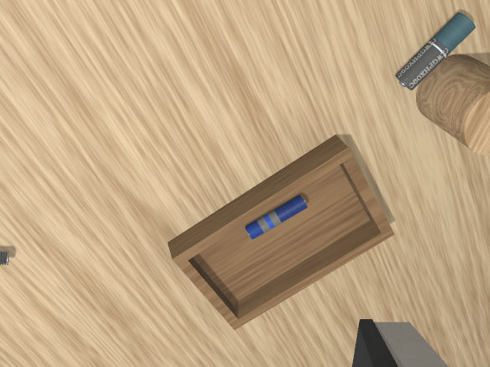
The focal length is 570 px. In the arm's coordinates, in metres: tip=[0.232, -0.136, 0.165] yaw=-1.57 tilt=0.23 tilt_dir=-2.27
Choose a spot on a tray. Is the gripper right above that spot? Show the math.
Tray: pixel (288, 245)
Where the gripper would land: (92, 4)
Gap right in the image ≈ 0.131 m
Gap up in the image ≈ -0.173 m
Image right, in the arm's axes = (cos(yaw), sin(yaw)) = (cos(-1.57), sin(-1.57)) = (0.001, -1.000)
Image up, in the arm's axes = (-sin(yaw), cos(yaw)) = (1.000, 0.001)
Move = gap right · image right + gap up · image up = 0.131 · (0.001, -1.000) + (-0.173) · (1.000, 0.001) = (-0.173, -0.131) m
Goal = tip + move = (0.232, -0.136) + (-0.173, -0.131) = (0.059, -0.267) m
Distance to move = √((-0.173)² + (-0.131)²) = 0.217 m
Lined up (within 0.02 m)? 0.217 ≥ 0.02, so no
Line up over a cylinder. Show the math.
Cylinder: pixel (476, 104)
Where the gripper would land: (92, 4)
Gap right in the image ≈ 0.209 m
Gap up in the image ≈ -0.049 m
Image right, in the arm's axes = (cos(yaw), sin(yaw)) = (cos(-1.57), sin(-1.57)) = (0.001, -1.000)
Image up, in the arm's axes = (-sin(yaw), cos(yaw)) = (1.000, 0.001)
Move = gap right · image right + gap up · image up = 0.209 · (0.001, -1.000) + (-0.049) · (1.000, 0.001) = (-0.049, -0.209) m
Goal = tip + move = (0.232, -0.136) + (-0.049, -0.209) = (0.183, -0.345) m
Distance to move = √((-0.049)² + (-0.209)²) = 0.215 m
Lined up before the move (within 0.02 m)? 0.215 ≥ 0.02, so no
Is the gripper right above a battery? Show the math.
Battery: pixel (276, 217)
Where the gripper would land: (92, 4)
Gap right in the image ≈ 0.115 m
Gap up in the image ≈ -0.141 m
Image right, in the arm's axes = (cos(yaw), sin(yaw)) = (cos(-1.57), sin(-1.57)) = (0.001, -1.000)
Image up, in the arm's axes = (-sin(yaw), cos(yaw)) = (1.000, 0.001)
Move = gap right · image right + gap up · image up = 0.115 · (0.001, -1.000) + (-0.141) · (1.000, 0.001) = (-0.141, -0.115) m
Goal = tip + move = (0.232, -0.136) + (-0.141, -0.115) = (0.091, -0.251) m
Distance to move = √((-0.141)² + (-0.115)²) = 0.182 m
Lined up (within 0.02 m)? 0.182 ≥ 0.02, so no
